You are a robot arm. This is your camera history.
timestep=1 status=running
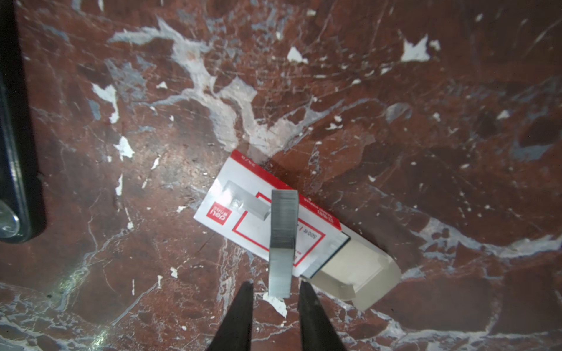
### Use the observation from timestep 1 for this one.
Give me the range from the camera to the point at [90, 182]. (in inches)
4.2 inches or so.

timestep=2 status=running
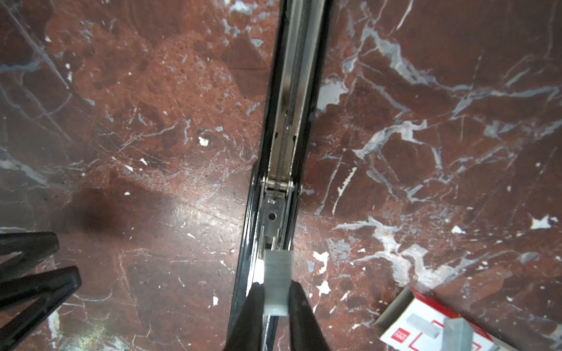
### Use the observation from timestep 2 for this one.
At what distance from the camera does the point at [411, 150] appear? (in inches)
4.8 inches.

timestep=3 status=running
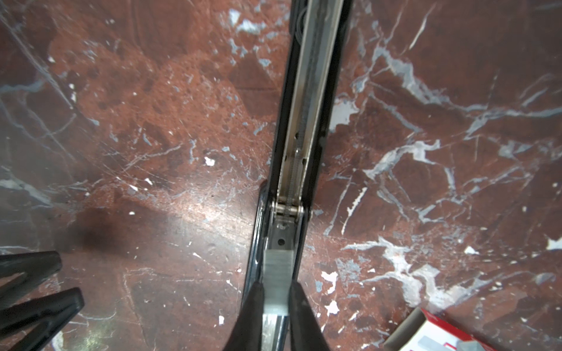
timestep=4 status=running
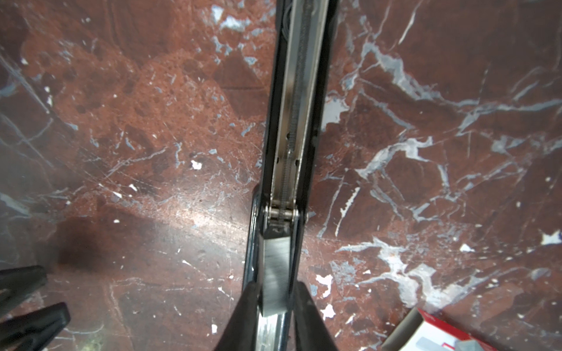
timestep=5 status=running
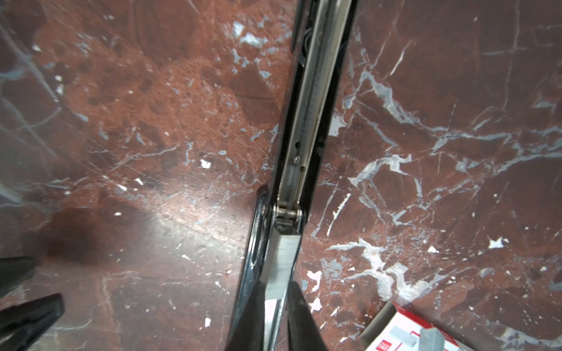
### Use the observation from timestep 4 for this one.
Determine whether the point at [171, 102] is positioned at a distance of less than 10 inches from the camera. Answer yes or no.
yes

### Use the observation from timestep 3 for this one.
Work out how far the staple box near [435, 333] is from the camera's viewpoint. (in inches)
Somewhere near 5.2 inches.

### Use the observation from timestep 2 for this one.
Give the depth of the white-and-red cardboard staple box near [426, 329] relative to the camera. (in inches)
Somewhere near 5.5 inches.

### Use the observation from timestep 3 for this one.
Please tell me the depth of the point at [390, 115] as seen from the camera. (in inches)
4.4 inches, roughly.

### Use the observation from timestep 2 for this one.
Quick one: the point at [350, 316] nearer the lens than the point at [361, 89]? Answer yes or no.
no

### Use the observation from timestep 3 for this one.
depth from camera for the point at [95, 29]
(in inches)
The depth is 4.1 inches.

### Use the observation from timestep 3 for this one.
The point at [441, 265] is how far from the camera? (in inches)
Looks like 5.2 inches.

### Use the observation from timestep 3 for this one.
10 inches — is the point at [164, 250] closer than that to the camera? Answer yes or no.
yes

